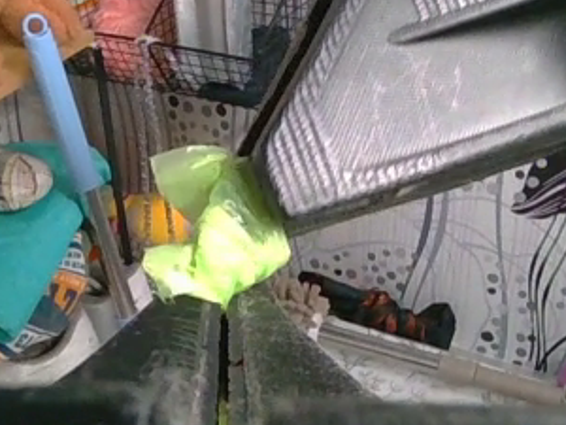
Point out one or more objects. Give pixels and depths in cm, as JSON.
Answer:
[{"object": "trash bag", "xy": [216, 223], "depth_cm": 12.7}]

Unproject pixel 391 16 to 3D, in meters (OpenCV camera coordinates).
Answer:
(0.017, -0.032, 0.118)

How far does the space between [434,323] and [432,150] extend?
808 millimetres

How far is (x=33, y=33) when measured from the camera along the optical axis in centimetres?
57.0

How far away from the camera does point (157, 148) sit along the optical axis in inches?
37.58

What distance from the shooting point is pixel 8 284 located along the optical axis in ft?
1.788

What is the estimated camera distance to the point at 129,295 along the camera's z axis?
27.07 inches

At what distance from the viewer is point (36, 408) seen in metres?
0.034

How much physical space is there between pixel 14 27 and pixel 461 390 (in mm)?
573

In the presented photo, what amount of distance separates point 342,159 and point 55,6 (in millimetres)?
554

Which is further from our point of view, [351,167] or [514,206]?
[514,206]

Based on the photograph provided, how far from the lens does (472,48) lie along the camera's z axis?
0.121 m

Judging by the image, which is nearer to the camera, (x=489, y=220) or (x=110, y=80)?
(x=110, y=80)

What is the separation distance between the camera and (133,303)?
691 millimetres

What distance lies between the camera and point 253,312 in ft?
0.347

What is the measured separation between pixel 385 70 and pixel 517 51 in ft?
0.075

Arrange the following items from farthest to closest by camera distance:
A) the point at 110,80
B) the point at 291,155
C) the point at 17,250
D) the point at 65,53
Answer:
1. the point at 110,80
2. the point at 65,53
3. the point at 17,250
4. the point at 291,155

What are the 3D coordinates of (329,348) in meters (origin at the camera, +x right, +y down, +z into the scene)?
(0.051, 0.153, 0.845)
